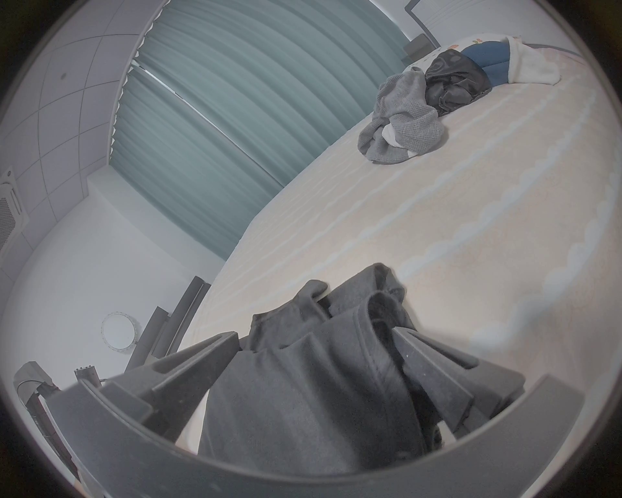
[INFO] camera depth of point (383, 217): 196 millimeters
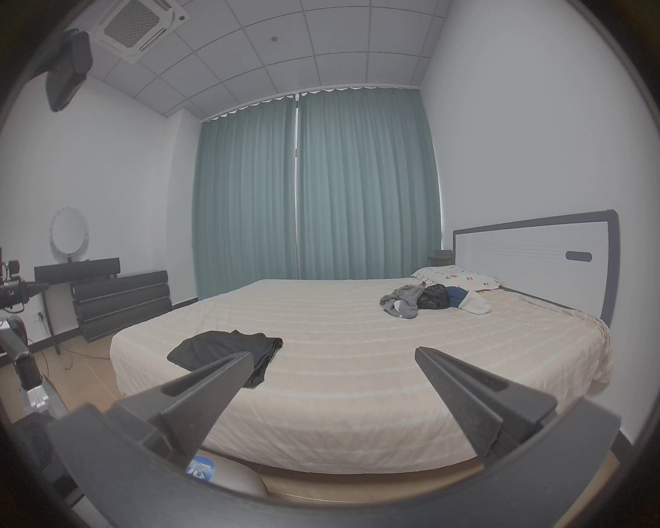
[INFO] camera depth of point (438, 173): 1760 millimeters
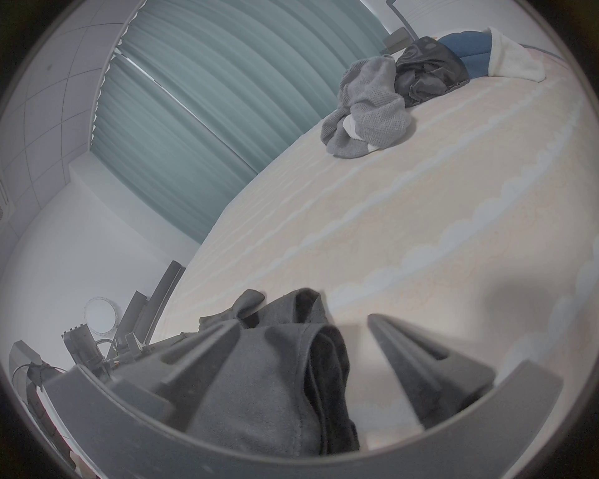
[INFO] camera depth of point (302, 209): 240 millimeters
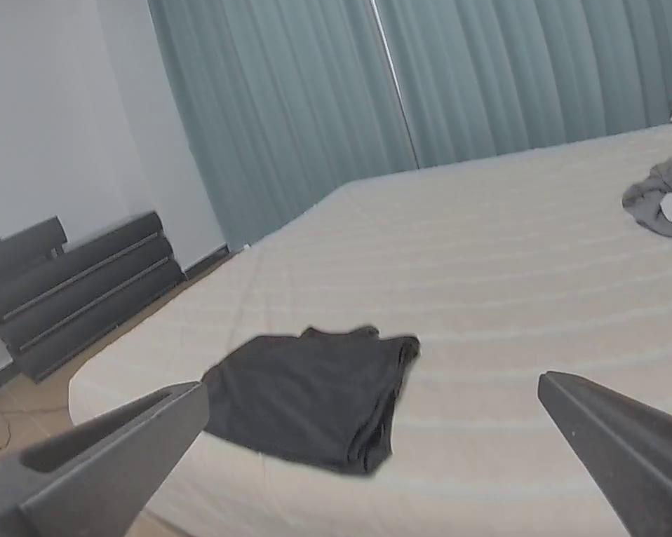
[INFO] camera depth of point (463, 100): 1619 millimeters
